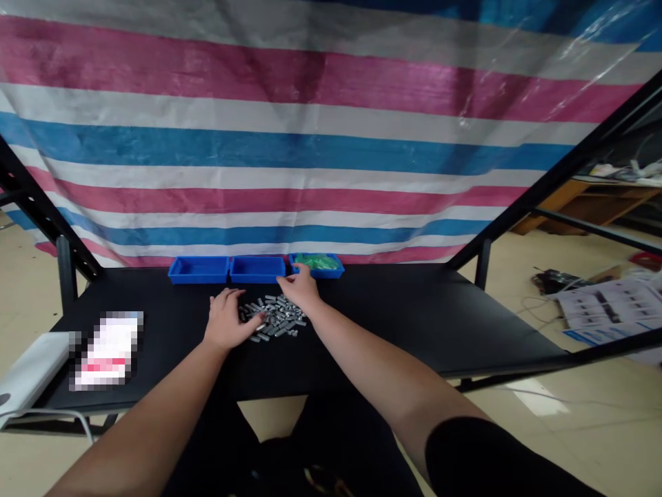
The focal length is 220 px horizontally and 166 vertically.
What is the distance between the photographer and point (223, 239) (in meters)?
0.509

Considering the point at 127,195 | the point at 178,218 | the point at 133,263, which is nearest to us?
the point at 127,195

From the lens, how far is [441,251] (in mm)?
877

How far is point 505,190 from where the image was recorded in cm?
75.7

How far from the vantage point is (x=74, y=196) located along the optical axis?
0.324 meters

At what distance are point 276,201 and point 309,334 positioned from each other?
0.391m

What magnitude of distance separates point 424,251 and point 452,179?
1.123 ft

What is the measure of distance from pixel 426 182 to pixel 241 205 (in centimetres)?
43.2

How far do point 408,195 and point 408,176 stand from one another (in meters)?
0.059

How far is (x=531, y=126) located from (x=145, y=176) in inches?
30.00

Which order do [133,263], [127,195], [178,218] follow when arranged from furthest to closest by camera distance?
[133,263], [178,218], [127,195]

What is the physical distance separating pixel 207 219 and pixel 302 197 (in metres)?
0.229

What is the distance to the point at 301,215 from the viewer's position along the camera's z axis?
533 mm

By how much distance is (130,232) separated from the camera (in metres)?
0.408

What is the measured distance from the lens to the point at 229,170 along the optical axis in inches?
14.72

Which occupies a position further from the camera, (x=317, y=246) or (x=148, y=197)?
(x=317, y=246)

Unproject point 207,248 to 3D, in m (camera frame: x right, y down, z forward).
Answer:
(-0.329, 0.000, 0.516)

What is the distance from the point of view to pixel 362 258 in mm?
754

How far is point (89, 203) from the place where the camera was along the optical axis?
1.088 ft

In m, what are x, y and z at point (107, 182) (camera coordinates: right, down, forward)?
(-0.404, -0.161, 0.301)

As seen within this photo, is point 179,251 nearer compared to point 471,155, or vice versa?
point 179,251

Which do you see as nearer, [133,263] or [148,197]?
[148,197]

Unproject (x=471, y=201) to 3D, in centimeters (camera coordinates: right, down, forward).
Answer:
(37.2, -17.2, 73.4)
